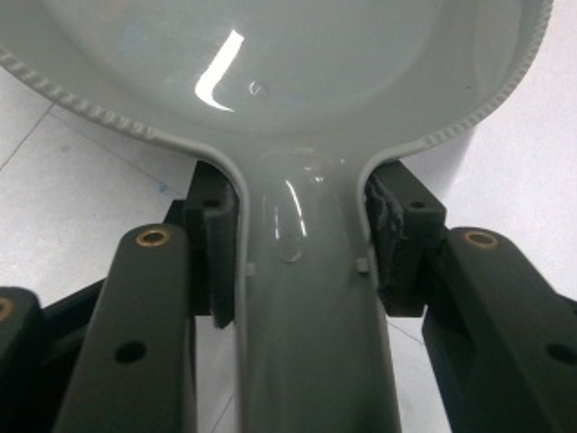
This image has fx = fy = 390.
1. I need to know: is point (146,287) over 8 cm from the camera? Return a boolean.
false
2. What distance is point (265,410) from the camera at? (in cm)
Around 7.8 cm.
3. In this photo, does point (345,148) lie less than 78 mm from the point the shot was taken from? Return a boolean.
false
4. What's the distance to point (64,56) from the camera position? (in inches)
It's roughly 3.6 in from the lens.
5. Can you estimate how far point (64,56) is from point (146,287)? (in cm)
I get 6.6 cm.
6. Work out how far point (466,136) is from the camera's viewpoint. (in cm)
It's about 14.2 cm away.
